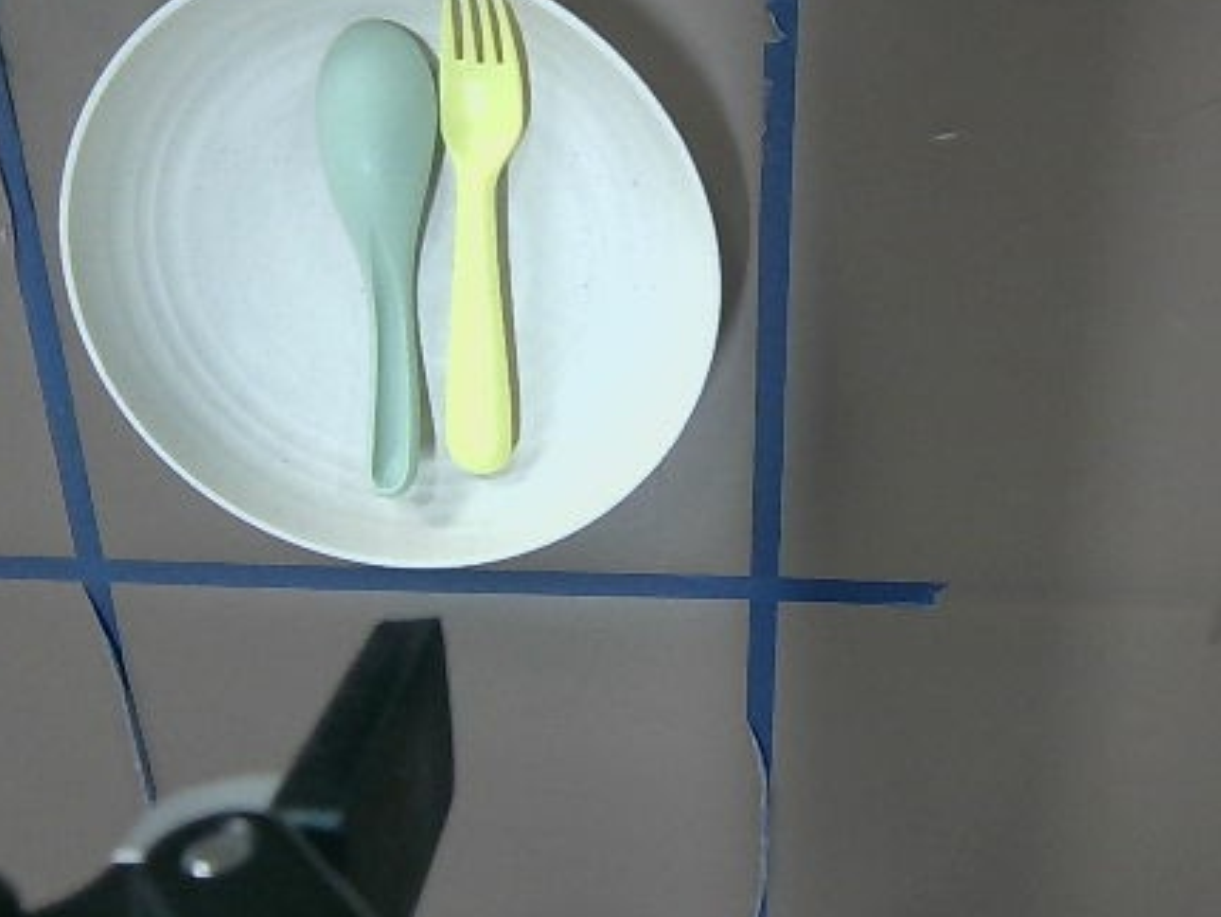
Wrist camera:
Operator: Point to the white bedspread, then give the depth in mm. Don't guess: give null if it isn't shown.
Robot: null
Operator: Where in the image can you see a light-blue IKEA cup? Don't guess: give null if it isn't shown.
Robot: null
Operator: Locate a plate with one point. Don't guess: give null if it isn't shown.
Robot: 214,268
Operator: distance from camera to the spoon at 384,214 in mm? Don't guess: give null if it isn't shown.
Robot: 394 millimeters
